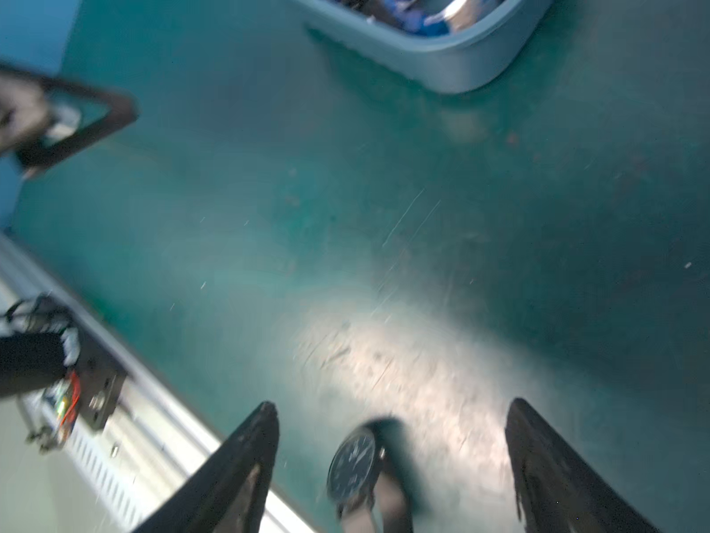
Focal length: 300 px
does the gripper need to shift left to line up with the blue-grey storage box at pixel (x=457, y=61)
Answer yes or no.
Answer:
No.
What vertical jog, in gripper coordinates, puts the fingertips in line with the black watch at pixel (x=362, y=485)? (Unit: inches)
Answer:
3.8 inches down.
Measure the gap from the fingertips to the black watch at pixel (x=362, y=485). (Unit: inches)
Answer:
4.1 inches.
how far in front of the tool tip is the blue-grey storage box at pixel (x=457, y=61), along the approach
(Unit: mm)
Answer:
133 millimeters.
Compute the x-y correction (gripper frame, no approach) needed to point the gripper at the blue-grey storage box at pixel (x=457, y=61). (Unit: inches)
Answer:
1.4 inches to the right / 4.1 inches up.
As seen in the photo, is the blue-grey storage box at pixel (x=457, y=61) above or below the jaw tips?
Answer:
Above.
